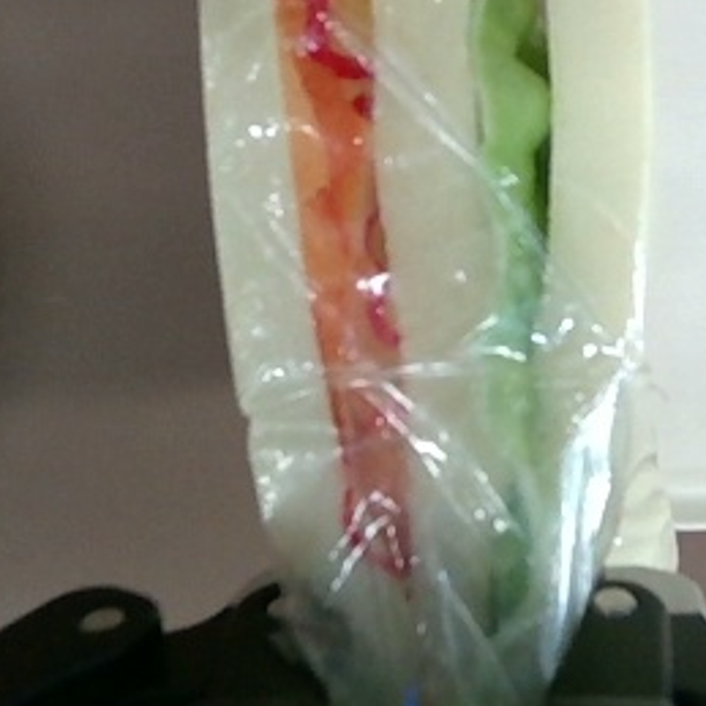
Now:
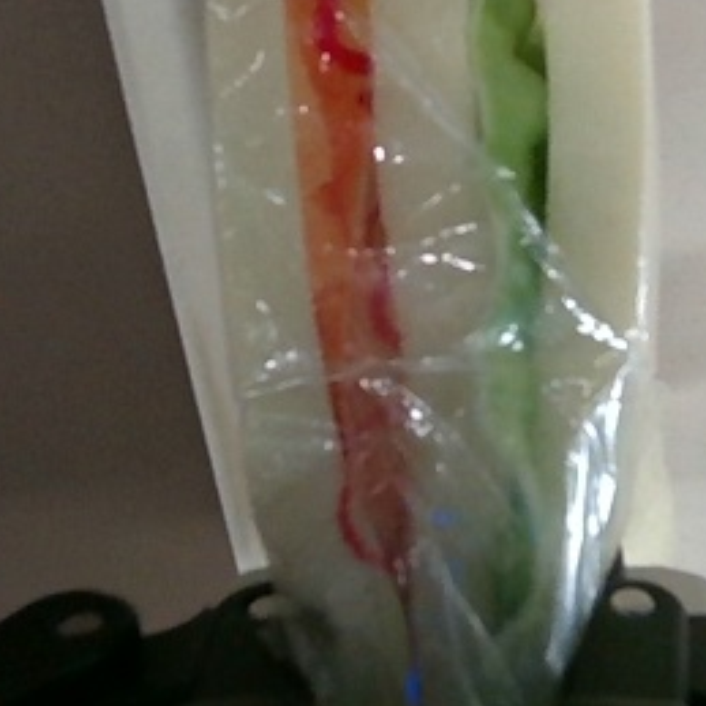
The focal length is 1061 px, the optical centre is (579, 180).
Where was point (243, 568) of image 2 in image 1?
hidden
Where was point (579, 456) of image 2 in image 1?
moved
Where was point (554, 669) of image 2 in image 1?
on the gripper
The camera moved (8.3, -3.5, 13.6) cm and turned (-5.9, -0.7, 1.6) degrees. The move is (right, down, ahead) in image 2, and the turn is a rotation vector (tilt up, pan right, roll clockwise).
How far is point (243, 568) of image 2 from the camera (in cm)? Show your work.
In image 1: hidden, so can't triangulate
Depth by eye ≈ 24.0 cm
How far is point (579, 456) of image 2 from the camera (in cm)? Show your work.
In image 1: it moved, so can't triangulate
Depth by eye ≈ 11.4 cm
